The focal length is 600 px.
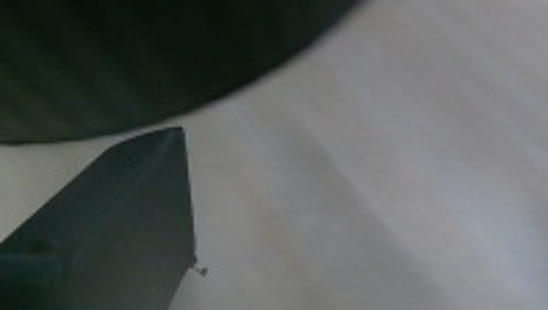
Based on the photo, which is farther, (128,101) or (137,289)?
(128,101)

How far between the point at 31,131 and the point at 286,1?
64 mm

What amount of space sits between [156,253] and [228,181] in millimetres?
53

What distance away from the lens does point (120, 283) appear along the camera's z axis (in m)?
0.075

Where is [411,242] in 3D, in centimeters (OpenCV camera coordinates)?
(2.9, 1.8, 12.4)

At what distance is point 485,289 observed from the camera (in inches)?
4.58

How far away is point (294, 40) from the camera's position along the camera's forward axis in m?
0.143

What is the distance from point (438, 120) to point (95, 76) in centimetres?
7.4

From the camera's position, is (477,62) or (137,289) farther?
(477,62)

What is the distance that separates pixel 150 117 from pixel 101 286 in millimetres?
77

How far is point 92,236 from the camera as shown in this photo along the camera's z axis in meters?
0.068

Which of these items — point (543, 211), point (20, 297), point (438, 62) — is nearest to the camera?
point (20, 297)

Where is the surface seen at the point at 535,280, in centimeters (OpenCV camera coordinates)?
(5.2, 2.5, 11.5)

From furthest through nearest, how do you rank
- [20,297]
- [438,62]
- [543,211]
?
1. [438,62]
2. [543,211]
3. [20,297]

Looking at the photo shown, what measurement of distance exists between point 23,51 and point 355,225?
0.072 m

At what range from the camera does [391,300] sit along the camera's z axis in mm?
119

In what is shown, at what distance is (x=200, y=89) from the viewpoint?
141 mm

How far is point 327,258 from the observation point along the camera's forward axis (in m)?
0.125

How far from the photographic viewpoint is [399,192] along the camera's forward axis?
5.08 inches

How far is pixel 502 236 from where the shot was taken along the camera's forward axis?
0.120m

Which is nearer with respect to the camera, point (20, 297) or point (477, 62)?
point (20, 297)

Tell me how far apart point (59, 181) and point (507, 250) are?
99 millimetres

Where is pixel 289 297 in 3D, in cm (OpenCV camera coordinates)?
(0.4, 2.8, 12.3)
